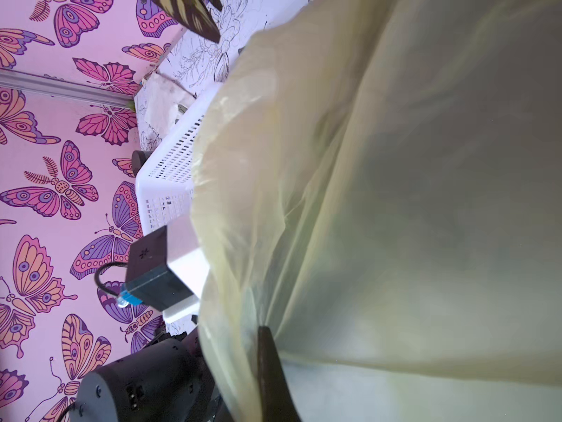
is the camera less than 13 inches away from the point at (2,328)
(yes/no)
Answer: no
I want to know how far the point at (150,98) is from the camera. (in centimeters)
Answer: Its depth is about 60.4 centimeters.
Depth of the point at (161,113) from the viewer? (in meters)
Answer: It's about 0.568 meters away.
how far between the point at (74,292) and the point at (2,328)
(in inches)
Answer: Straight line: 5.8 inches.
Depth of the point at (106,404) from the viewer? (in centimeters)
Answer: Depth: 13.5 centimeters.
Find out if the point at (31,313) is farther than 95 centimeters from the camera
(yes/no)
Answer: no
